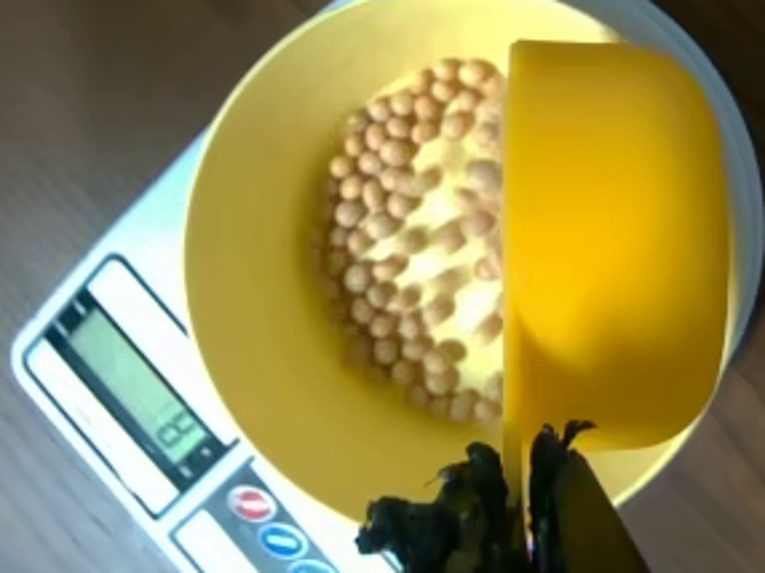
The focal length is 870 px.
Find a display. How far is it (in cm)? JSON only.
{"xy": [105, 349], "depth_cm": 26.6}
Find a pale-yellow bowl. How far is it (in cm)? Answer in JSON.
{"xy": [330, 427], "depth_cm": 20.7}
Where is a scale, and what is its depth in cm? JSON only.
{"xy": [260, 547], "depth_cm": 26.3}
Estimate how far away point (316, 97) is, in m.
0.203
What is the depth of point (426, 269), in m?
0.216
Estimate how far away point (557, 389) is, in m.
0.111
